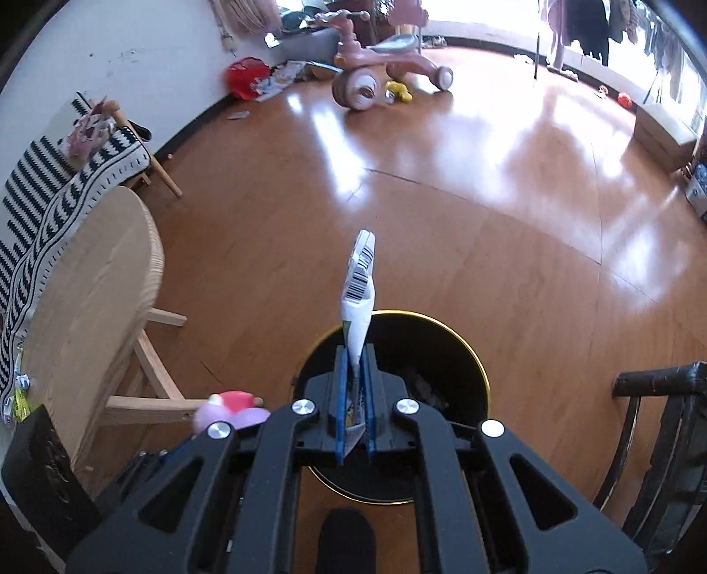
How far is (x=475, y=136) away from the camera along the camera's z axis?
88.6cm

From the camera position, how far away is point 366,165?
882 mm

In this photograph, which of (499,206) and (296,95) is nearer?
(499,206)

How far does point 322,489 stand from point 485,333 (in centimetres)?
50.2

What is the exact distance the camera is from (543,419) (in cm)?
43.4

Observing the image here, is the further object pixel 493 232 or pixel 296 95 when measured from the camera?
pixel 296 95

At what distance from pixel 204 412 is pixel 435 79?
156.3 cm

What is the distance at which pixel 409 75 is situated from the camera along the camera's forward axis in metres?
1.289

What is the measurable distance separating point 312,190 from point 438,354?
70.6 cm

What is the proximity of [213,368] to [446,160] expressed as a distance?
38.73 inches

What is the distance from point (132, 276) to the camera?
0.692ft

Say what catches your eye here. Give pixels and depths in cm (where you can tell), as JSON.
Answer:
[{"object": "barcode", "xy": [359, 291]}, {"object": "pale round wooden table", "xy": [102, 282]}, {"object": "glossy brown wooden floor", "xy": [464, 186], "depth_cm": 76.3}]

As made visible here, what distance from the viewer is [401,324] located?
14.05 inches

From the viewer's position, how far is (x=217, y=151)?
1218mm

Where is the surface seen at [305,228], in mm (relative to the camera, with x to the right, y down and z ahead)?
(-145, -185, 789)

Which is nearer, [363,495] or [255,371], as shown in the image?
[363,495]

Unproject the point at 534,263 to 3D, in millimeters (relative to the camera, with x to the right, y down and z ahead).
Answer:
(477, -69, 604)

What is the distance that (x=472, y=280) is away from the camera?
2.029ft
